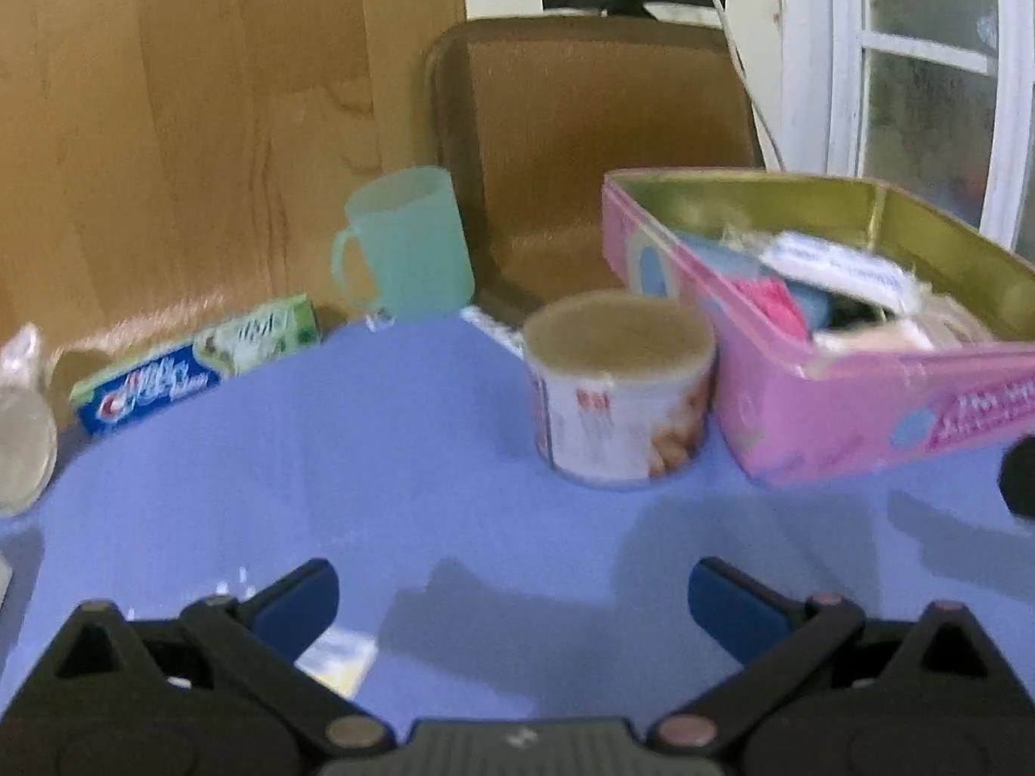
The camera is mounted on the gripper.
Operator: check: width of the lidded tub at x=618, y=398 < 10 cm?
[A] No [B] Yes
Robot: [B] Yes
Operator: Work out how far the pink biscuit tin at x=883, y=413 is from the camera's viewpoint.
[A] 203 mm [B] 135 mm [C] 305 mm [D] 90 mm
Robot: [A] 203 mm
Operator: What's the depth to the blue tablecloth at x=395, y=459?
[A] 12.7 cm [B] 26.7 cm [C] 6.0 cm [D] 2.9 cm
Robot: [B] 26.7 cm
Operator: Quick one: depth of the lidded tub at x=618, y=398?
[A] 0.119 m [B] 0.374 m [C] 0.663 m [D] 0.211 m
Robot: [D] 0.211 m
